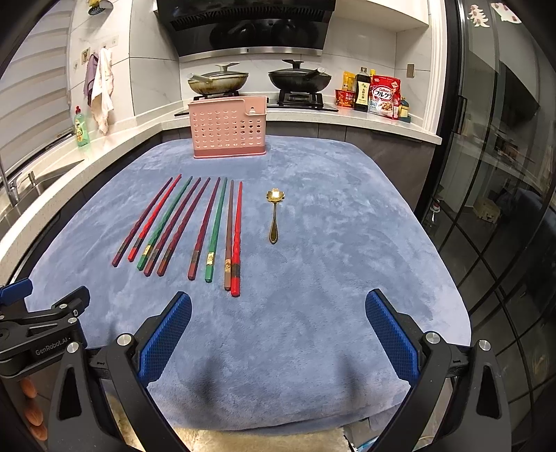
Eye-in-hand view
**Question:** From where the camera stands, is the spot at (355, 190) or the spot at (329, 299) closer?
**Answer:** The spot at (329, 299).

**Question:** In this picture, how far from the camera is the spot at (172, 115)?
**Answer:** About 33.1 in.

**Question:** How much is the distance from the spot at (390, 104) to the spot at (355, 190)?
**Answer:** About 36.5 in.

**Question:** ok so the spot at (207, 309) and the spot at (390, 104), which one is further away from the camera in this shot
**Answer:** The spot at (390, 104).

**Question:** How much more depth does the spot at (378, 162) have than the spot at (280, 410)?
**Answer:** About 30.3 in.

